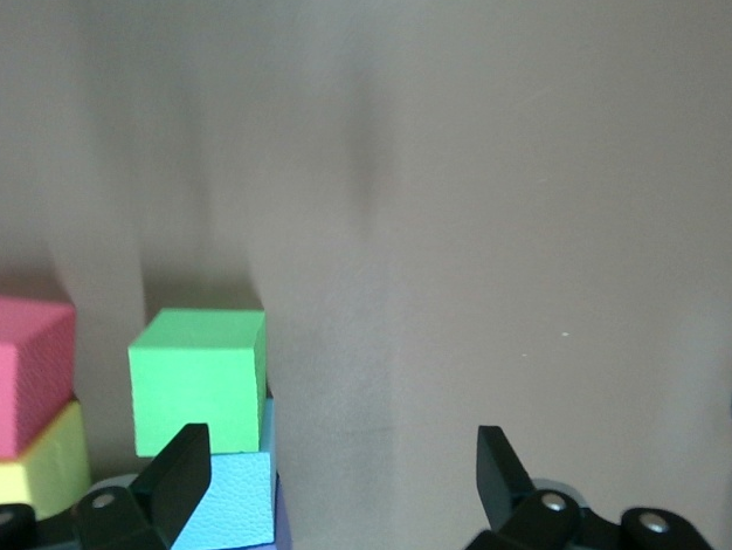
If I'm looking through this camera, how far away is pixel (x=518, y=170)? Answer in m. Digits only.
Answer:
0.285
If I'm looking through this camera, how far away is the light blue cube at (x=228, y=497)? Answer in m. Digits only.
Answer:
0.238
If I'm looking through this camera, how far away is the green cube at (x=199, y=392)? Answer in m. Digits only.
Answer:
0.223
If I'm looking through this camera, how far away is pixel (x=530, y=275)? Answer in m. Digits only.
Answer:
0.303
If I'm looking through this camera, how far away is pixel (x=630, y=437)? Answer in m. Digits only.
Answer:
0.348
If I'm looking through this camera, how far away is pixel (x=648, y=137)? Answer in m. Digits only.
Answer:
0.293
